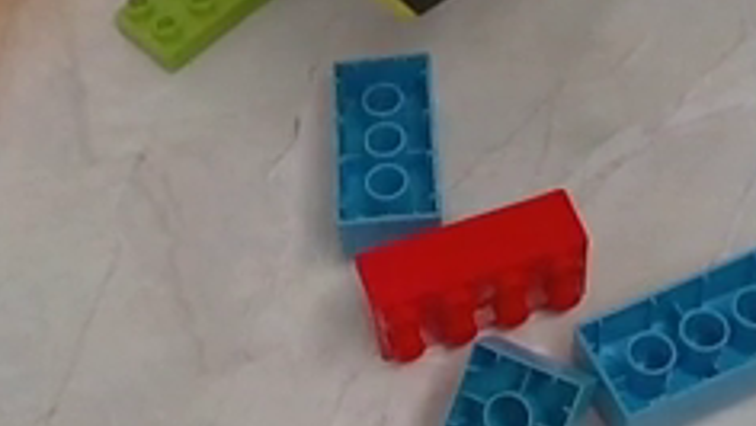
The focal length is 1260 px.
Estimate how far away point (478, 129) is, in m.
0.412
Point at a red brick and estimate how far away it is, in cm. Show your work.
Location: (475, 277)
Opposite edges: (366, 310), (586, 242)
Apparent size = √((586 − 366)² + (310 − 242)²) = 230 px
Real size ≈ 6.4 cm
Depth = focal length × real size ÷ apparent size = 1260 × 6.4 ÷ 230 = 35.1 cm
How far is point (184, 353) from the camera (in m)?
0.384
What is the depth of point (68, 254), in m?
0.409
